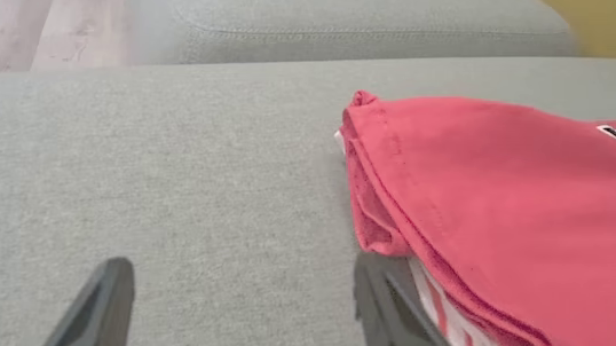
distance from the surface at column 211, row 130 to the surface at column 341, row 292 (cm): 14.4
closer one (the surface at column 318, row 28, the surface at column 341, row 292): surface at column 341, row 292
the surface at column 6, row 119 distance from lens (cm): 32.1
